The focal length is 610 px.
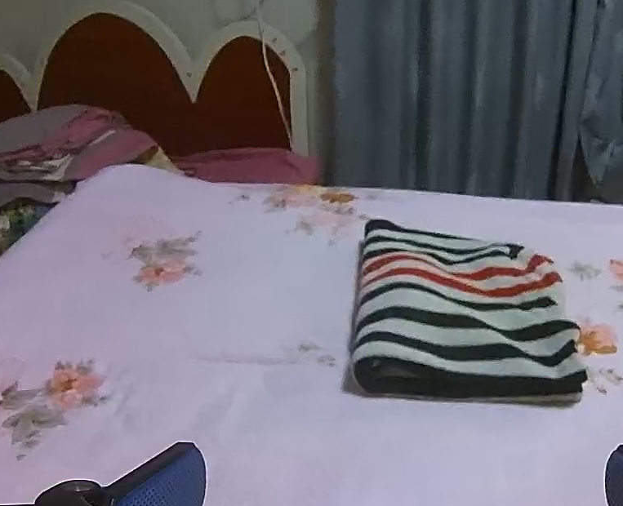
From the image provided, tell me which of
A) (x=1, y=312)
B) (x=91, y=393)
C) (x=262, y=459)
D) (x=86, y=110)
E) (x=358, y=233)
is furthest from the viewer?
(x=86, y=110)

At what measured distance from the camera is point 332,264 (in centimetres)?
76.8

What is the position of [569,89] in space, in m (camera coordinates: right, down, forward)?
(0.778, -0.521, 1.724)

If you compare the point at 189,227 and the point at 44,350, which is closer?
the point at 44,350

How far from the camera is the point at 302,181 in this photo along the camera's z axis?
1.88 metres

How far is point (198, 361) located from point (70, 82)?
5.679ft

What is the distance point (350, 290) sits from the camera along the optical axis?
708 mm

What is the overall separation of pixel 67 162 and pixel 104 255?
828mm

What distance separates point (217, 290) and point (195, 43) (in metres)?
1.42

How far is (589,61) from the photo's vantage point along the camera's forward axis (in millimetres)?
1664

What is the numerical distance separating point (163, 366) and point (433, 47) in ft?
4.78

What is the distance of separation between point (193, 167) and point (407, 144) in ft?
2.26

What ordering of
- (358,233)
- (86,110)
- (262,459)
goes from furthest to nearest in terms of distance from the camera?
(86,110) → (358,233) → (262,459)

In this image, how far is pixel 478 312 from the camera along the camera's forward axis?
0.59m

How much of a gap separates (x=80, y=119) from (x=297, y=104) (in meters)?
0.68

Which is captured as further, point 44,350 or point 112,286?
point 112,286

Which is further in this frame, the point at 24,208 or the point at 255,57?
the point at 255,57

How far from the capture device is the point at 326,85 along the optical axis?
1.89 m

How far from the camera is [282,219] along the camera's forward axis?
883 mm

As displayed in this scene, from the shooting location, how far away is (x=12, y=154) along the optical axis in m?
1.52

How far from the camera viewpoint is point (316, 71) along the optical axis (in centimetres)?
188.3

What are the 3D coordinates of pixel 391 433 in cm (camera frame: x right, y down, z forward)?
(6.6, 15.3, 50.0)

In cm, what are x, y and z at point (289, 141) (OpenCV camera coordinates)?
(-7.6, -36.2, 197.2)
